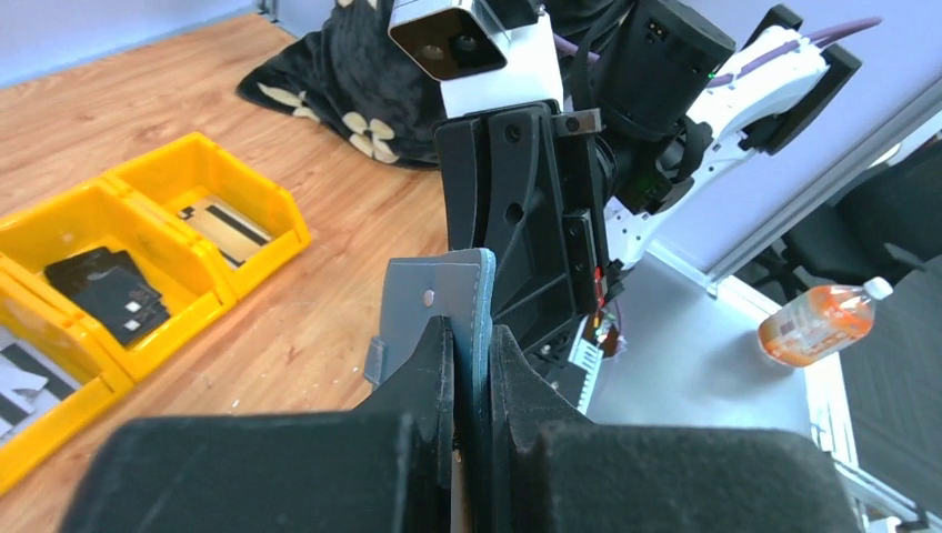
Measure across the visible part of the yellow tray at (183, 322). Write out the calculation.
Physical size ≈ 18.3 cm
Edges: (39, 205), (196, 335)
Apparent size = √((196 − 39)² + (335 − 205)²) = 204 px
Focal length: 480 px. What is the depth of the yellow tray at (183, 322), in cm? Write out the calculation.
Distance from the camera = focal length × physical size / apparent size = 480 × 18.3 / 204 = 43.1 cm
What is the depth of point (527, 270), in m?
0.214
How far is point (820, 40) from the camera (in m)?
0.441
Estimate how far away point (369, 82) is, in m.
0.691
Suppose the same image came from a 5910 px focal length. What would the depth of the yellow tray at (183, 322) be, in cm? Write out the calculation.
Distance from the camera = focal length × physical size / apparent size = 5910 × 18.3 / 204 = 530.2 cm
